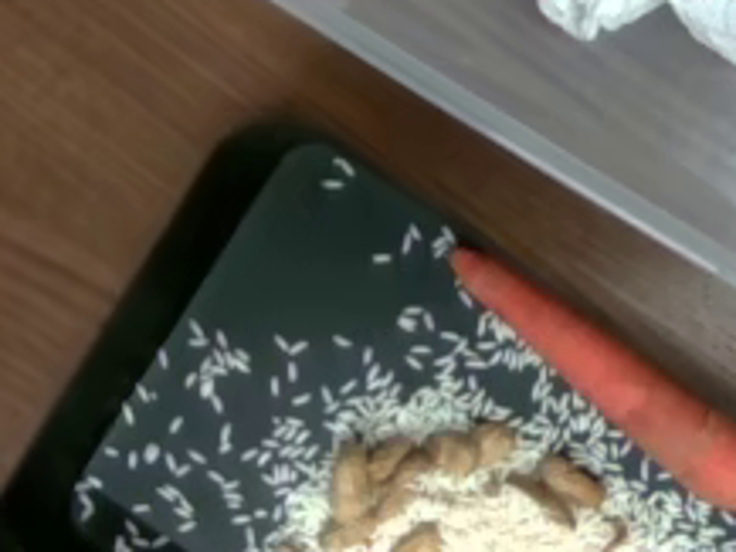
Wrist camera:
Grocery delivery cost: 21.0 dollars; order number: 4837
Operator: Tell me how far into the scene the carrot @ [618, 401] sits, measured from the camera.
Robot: 34 cm
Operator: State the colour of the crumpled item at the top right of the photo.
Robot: The crumpled item is white.
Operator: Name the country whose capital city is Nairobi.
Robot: Nairobi is the capital of Kenya.
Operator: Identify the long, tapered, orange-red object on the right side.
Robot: A carrot
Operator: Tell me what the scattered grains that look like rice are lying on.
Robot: The grains are lying on a dark tray with rounded corners.
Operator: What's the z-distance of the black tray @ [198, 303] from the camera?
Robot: 39 cm
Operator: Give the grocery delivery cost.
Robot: 21.0 dollars
